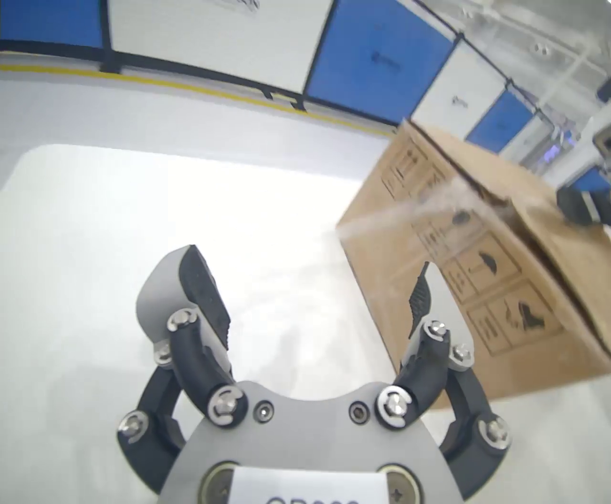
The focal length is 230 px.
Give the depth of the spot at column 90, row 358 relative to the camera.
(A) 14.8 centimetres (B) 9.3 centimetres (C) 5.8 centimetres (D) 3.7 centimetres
(A)
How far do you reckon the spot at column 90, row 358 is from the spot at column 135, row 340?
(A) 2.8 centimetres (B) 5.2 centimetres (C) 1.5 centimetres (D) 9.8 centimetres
(A)
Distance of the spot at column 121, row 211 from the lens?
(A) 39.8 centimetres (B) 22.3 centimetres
(B)
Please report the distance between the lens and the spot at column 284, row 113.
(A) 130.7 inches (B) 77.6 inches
(B)
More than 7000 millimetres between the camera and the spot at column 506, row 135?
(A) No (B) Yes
(A)
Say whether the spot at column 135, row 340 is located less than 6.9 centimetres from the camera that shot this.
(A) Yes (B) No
(B)
